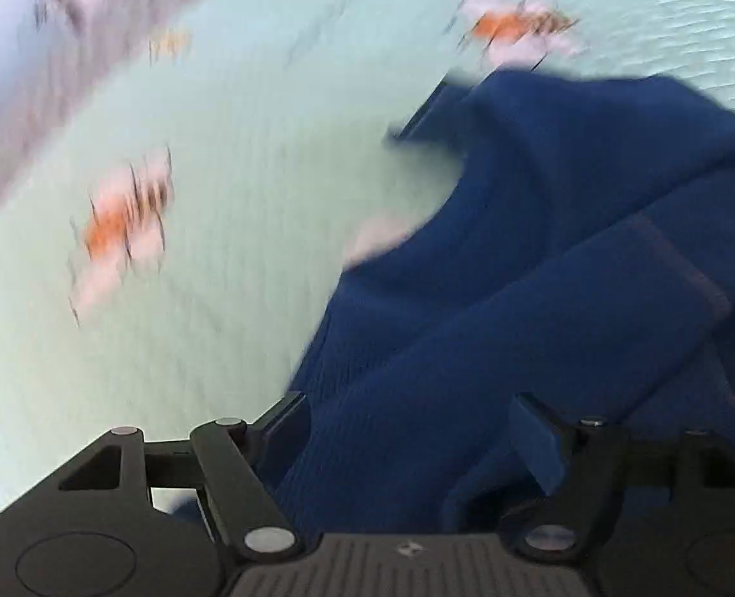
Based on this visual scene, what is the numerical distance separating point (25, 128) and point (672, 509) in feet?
3.529

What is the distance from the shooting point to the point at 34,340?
0.368 m

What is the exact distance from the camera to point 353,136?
0.343 metres

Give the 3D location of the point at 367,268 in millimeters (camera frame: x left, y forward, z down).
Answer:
(0, 255, -16)

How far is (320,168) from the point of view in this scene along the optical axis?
336 millimetres

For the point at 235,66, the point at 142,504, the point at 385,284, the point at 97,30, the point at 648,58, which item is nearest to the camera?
the point at 142,504

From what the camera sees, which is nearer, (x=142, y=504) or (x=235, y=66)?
(x=142, y=504)

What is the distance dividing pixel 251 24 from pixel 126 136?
0.714ft

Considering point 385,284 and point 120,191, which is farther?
point 120,191

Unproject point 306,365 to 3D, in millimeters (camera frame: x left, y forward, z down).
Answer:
(32, 251, 36)

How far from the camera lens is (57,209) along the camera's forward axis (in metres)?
0.476

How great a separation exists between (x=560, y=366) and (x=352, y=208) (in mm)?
182

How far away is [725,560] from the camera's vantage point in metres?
0.044

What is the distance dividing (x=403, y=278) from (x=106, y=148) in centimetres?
45.7

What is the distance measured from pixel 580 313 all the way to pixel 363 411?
9.9cm

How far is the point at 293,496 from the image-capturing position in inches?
7.85

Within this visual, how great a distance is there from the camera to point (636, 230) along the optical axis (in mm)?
172

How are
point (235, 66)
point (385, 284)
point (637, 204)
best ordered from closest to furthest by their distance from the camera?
point (637, 204), point (385, 284), point (235, 66)

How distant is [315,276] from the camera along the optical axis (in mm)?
288

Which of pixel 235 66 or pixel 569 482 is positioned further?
pixel 235 66

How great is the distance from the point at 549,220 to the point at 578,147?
0.040m

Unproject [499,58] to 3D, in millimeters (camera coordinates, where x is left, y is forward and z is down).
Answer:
(-103, 337, -193)

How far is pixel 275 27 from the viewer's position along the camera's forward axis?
0.501 meters
